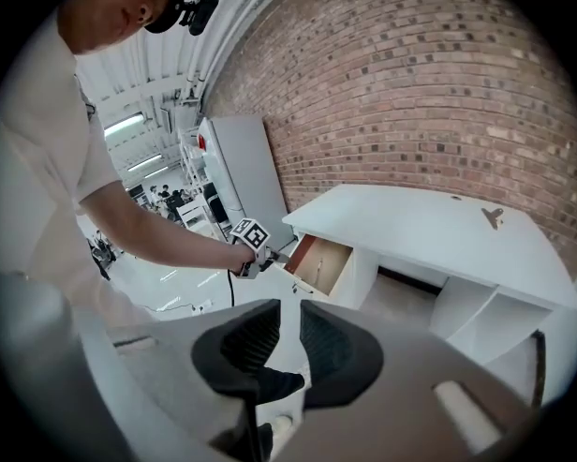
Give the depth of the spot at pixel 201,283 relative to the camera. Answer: 153.5cm
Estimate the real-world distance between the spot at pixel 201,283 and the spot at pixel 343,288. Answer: 167.1cm
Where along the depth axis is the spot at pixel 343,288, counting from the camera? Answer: 56.0cm
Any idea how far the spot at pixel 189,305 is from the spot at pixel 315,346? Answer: 173.9cm
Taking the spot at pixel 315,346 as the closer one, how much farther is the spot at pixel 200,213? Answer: 190.6cm
